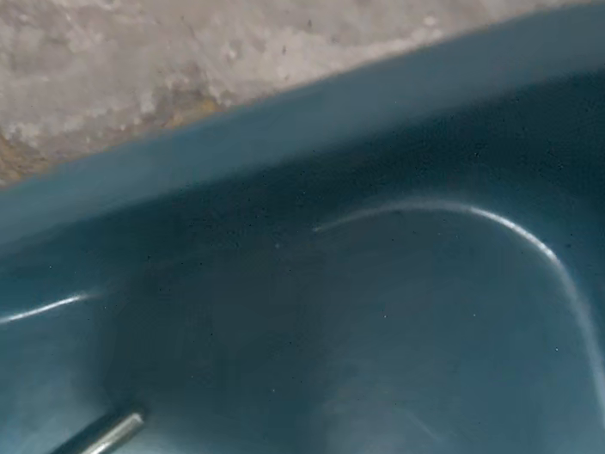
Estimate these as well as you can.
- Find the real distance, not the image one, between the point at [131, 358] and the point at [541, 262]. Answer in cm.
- 8.4 centimeters.
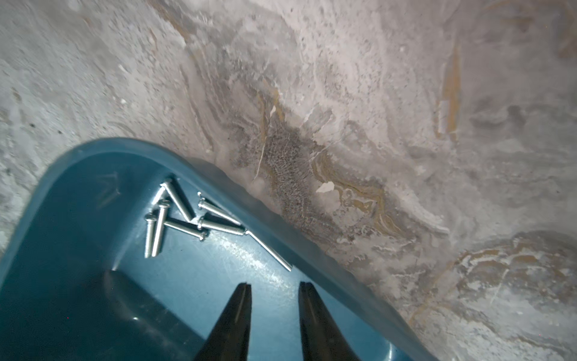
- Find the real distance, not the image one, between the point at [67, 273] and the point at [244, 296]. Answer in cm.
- 12.3 centimeters.
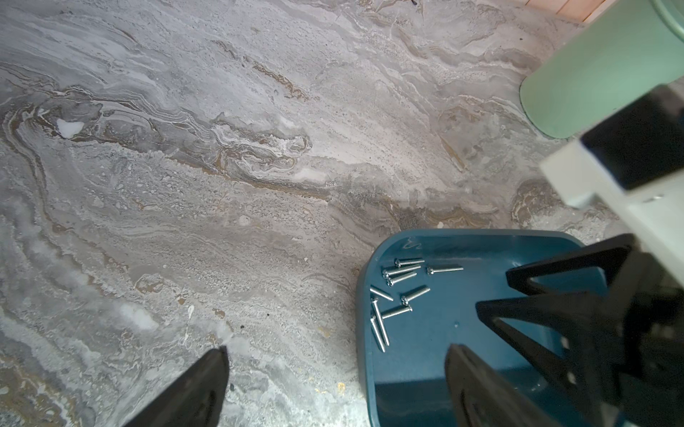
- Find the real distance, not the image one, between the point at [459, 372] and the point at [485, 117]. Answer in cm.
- 34.0 centimeters.
